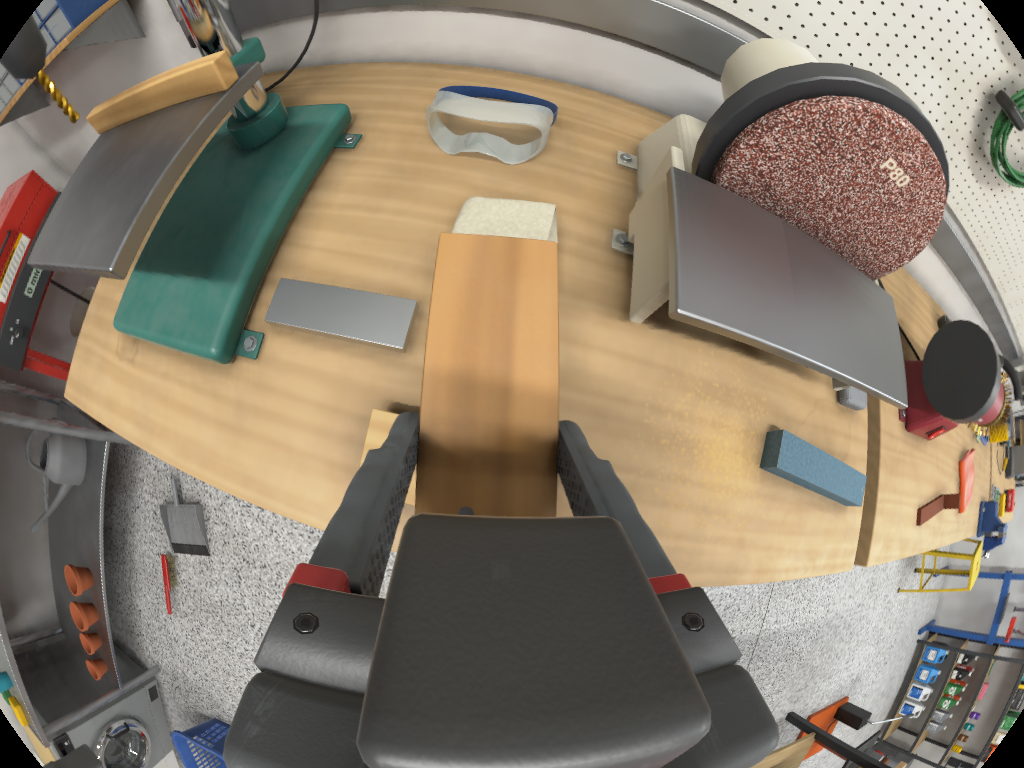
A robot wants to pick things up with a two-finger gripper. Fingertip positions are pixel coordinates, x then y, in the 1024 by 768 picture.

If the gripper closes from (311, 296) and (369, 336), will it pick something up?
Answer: No

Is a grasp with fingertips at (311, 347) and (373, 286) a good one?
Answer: Yes

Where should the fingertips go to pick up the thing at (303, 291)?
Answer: [[327, 348], [350, 283]]

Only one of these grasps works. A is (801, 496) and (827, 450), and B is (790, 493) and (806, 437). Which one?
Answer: A

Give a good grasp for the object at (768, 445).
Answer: [[817, 505], [828, 449]]

